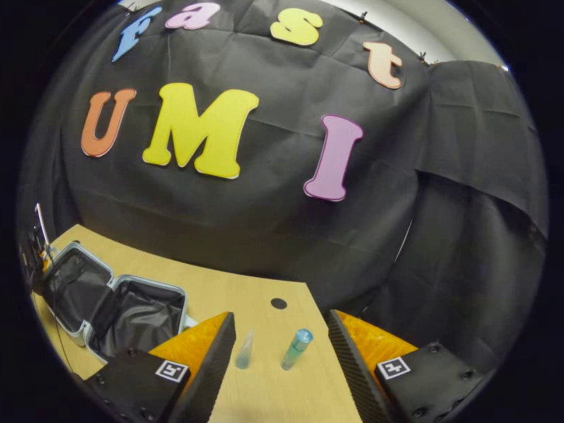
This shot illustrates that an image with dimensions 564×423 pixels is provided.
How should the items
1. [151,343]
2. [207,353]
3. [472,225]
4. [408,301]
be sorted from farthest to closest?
[408,301] > [472,225] > [151,343] > [207,353]

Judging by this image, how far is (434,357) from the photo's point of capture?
60 mm

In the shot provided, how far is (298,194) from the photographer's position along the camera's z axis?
0.74 m

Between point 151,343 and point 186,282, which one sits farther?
point 186,282

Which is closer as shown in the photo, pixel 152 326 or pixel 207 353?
pixel 207 353

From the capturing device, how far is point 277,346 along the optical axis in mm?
495

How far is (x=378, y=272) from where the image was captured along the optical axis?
0.88m

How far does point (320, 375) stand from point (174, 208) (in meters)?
0.71

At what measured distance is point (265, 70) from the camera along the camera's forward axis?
0.62 metres

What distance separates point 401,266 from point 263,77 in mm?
961

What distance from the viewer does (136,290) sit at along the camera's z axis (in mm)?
479

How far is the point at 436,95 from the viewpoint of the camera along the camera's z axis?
0.72m

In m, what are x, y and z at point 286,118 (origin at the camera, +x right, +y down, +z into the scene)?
(0.016, -0.333, 0.668)

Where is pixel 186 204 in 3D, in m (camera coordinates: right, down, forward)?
(-0.307, -0.031, 0.701)

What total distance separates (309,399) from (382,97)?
1038 millimetres

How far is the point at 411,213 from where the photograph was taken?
834 mm

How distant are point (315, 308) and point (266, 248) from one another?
0.957 feet

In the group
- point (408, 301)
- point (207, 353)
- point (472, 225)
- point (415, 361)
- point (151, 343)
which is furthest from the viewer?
point (408, 301)

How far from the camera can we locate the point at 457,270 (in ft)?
2.03

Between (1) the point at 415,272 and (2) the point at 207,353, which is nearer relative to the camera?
(2) the point at 207,353

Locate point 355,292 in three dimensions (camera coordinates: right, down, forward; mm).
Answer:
(318, 385, 887)

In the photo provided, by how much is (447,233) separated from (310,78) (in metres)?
0.78

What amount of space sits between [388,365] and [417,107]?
1.02 m
